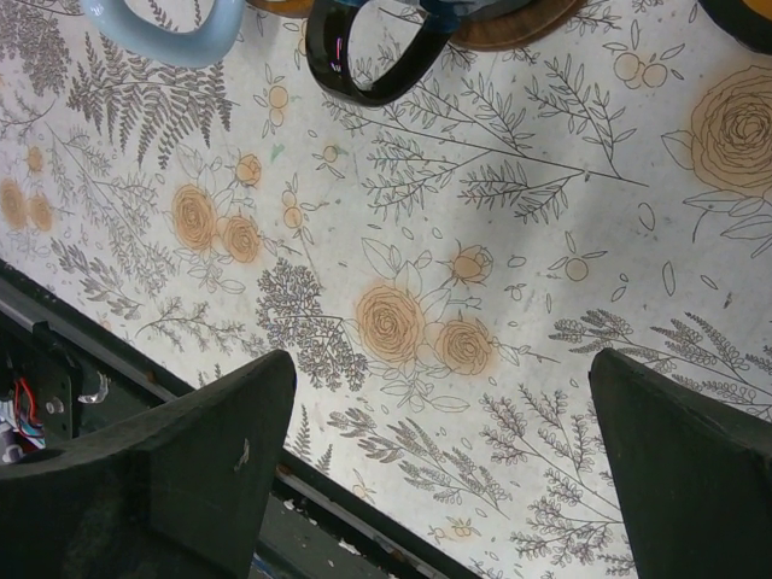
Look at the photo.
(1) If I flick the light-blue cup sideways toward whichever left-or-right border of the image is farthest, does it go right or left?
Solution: Right.
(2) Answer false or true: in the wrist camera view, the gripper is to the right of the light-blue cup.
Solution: True.
